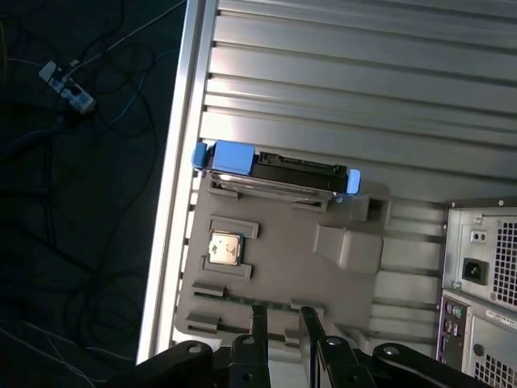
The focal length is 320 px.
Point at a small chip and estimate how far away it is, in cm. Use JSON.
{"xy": [224, 246], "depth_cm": 35.4}
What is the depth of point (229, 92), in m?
0.382
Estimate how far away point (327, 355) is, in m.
0.104
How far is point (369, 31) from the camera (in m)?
0.385
